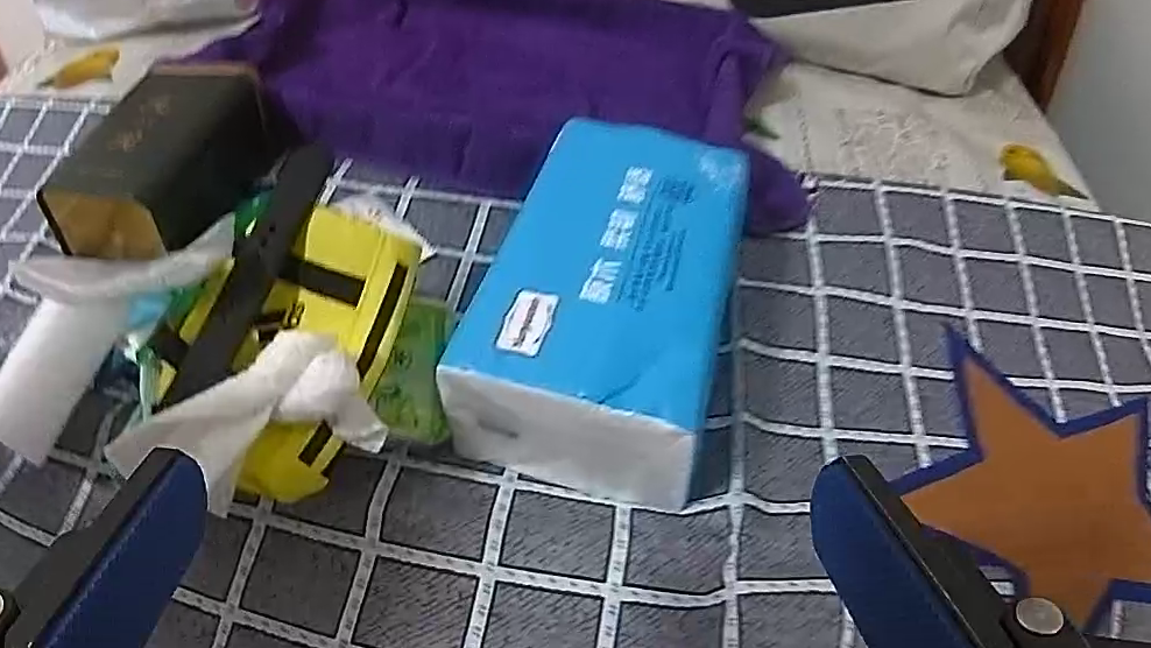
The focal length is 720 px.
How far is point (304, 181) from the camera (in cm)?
25.6
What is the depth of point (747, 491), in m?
0.242
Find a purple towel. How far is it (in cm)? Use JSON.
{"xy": [450, 76], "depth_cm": 46.6}
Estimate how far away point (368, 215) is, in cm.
36.6
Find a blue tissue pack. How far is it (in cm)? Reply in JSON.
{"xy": [580, 360], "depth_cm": 22.7}
